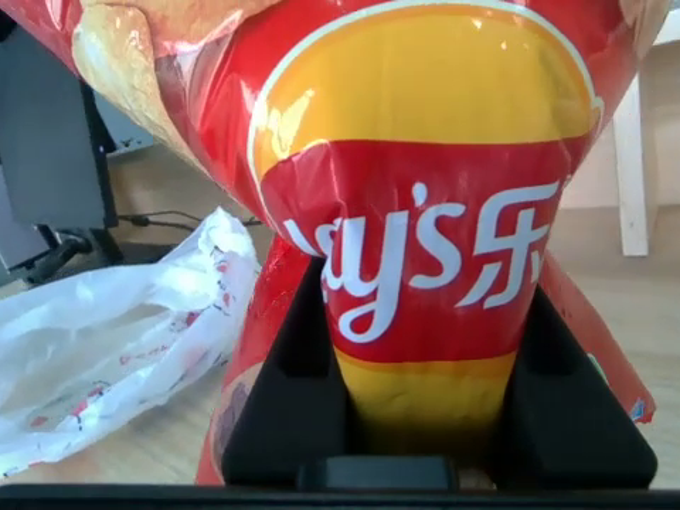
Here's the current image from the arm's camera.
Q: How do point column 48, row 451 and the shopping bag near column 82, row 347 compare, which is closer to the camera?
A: Point column 48, row 451
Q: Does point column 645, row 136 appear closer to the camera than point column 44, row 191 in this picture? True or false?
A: True
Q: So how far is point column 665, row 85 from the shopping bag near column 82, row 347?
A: 61.4 cm
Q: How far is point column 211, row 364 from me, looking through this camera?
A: 38.3 cm
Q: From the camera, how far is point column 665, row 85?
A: 38.2 cm
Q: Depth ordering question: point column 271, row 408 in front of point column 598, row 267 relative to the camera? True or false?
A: True
